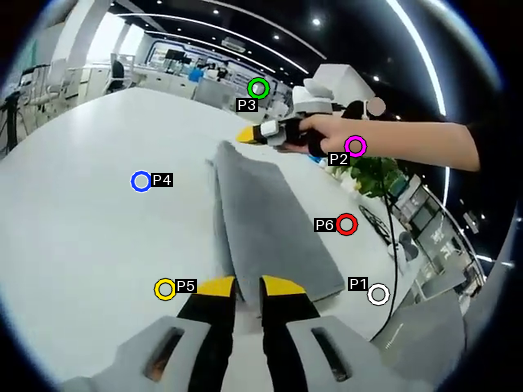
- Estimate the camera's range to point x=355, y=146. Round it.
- about 21 centimeters
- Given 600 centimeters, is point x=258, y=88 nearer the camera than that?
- yes
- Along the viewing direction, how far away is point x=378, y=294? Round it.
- about 27 centimeters
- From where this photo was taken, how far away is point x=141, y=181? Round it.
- about 22 centimeters
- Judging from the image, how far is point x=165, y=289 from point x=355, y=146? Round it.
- about 29 centimeters
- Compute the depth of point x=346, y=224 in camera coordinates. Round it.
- about 46 centimeters
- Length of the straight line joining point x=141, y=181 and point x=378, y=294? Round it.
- about 51 centimeters
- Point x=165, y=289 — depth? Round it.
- about 13 centimeters
